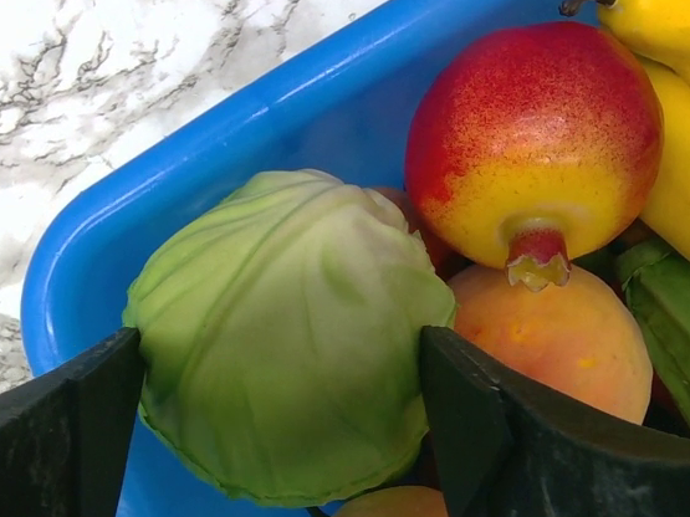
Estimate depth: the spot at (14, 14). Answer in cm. 29.7 cm
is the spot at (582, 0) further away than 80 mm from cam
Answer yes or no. yes
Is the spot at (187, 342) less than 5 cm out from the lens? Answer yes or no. no
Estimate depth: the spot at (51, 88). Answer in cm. 29.2 cm
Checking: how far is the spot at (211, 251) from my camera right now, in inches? 5.3 in
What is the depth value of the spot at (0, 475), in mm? 70 mm
